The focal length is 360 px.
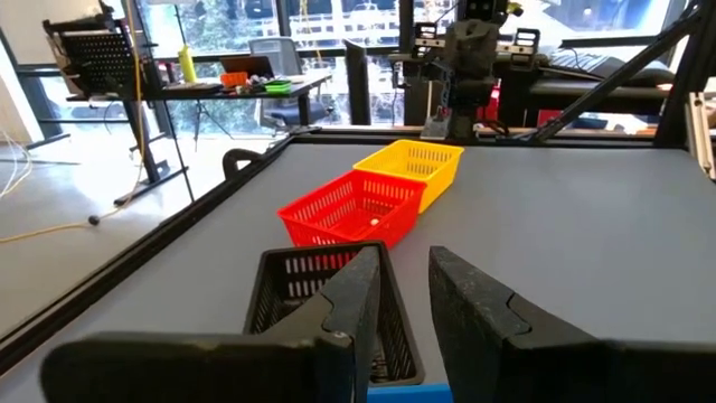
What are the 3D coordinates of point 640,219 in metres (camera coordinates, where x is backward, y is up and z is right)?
(-0.448, -0.019, 0.349)

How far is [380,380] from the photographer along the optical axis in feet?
0.875

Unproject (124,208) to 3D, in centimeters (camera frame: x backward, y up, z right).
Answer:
(-254.3, -2.8, -167.3)

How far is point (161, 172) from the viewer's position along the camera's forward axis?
305.1 centimetres

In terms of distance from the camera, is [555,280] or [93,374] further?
[555,280]

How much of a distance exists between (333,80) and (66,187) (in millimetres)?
2373

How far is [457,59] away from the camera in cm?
51.8

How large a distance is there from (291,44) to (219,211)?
2.591 m

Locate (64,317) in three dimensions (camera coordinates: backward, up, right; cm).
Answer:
(-33.8, -10.6, -28.0)

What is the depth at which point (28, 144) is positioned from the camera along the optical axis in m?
3.613

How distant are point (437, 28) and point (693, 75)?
1.436ft

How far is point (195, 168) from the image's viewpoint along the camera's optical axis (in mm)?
3154

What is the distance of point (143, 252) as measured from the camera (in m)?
0.424

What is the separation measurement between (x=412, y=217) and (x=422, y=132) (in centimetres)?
37.8

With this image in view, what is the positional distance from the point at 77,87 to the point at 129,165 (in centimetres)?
136.4

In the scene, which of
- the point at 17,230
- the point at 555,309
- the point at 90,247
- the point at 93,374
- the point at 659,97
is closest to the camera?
the point at 93,374

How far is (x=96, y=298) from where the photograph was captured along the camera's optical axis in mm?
366

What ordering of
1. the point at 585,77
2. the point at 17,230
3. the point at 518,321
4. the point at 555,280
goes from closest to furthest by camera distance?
the point at 518,321
the point at 555,280
the point at 585,77
the point at 17,230

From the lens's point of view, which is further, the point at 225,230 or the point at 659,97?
the point at 659,97

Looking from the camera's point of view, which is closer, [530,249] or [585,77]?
[530,249]

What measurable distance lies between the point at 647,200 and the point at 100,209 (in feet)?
10.033

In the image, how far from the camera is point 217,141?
3.346 meters

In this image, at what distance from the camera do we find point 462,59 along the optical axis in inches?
20.18
